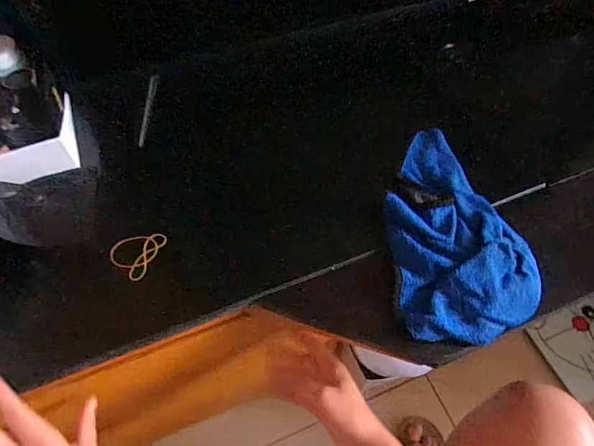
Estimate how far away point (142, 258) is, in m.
0.46
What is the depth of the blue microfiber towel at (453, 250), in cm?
46.3
